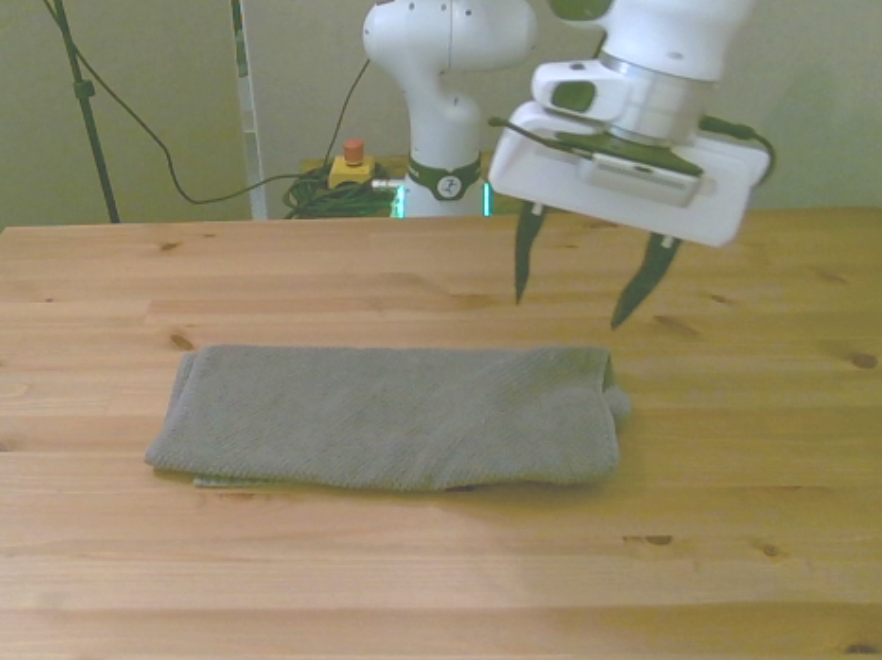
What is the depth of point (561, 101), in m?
0.559
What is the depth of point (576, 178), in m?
0.595
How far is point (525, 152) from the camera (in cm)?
59.5
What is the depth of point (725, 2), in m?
0.501
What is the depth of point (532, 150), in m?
0.593
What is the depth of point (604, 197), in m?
0.597
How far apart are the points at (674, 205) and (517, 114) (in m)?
0.144
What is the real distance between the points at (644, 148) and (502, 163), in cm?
10.6
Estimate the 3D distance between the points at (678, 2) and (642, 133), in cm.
9.1
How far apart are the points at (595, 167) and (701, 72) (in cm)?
10.1
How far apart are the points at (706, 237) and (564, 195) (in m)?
0.116
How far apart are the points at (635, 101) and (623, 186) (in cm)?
7.6
